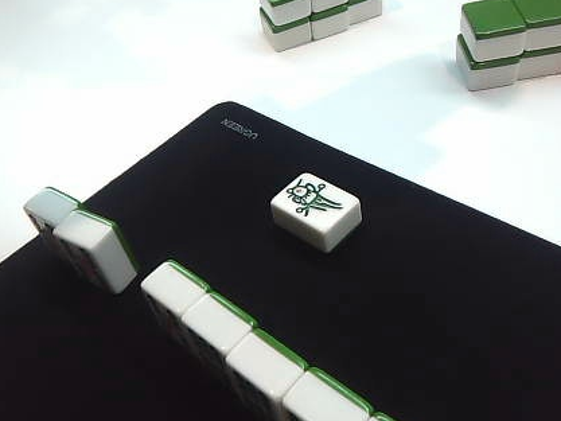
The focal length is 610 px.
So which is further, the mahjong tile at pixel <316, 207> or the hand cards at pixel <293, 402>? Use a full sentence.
Of the mahjong tile at pixel <316, 207> and the hand cards at pixel <293, 402>, the camera is farther from the mahjong tile.
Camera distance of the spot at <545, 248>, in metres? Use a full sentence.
The estimated depth of the spot at <545, 248> from the camera is 0.335 metres.
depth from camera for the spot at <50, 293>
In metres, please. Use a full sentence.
Measured from the camera, the spot at <50, 293> is 0.366 metres away.
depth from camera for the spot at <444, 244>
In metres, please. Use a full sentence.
From the viewpoint of this photo, the spot at <444, 244> is 0.346 metres away.
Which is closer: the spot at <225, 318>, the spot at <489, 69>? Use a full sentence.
Between the spot at <489, 69> and the spot at <225, 318>, the nearer to the camera turns out to be the spot at <225, 318>.
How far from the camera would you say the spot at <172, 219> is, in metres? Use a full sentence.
The spot at <172, 219> sits 0.395 metres from the camera.
